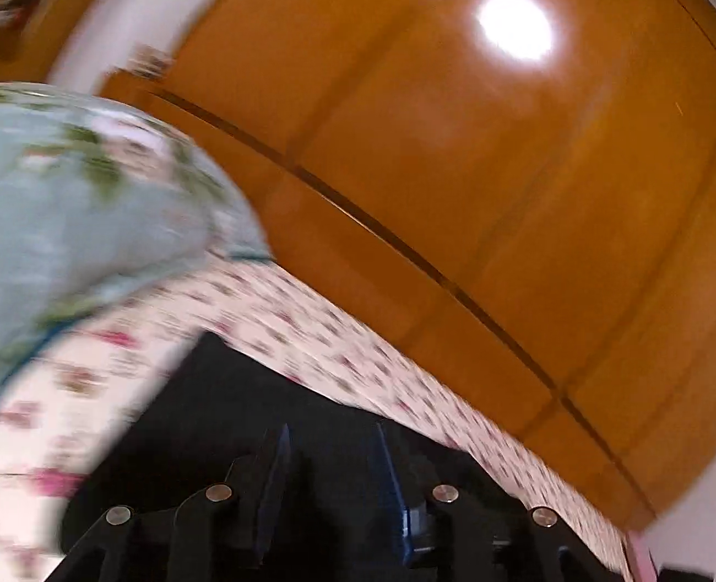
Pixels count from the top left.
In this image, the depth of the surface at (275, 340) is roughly 36.7 cm.
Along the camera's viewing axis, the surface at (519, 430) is 69.8 cm out.
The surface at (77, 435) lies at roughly 12.8 cm from the camera.
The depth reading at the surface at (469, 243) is 61.5 cm.
